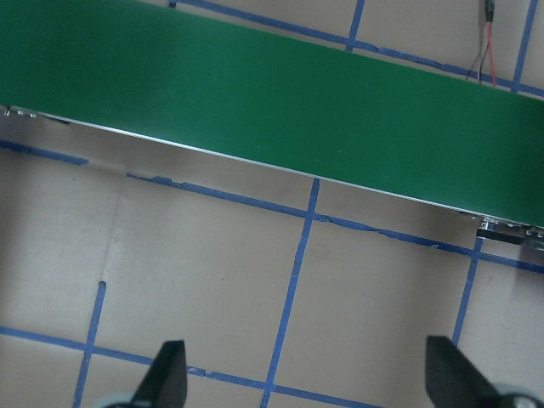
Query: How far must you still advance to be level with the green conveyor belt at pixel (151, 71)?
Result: about 30.6 cm
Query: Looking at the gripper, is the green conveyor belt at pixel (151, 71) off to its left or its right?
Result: left
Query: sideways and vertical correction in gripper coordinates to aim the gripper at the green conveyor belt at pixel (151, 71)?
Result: 15.2 cm to the left, then 18.2 cm up
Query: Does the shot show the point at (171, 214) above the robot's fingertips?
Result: yes
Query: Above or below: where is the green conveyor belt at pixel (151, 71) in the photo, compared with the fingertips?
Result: above
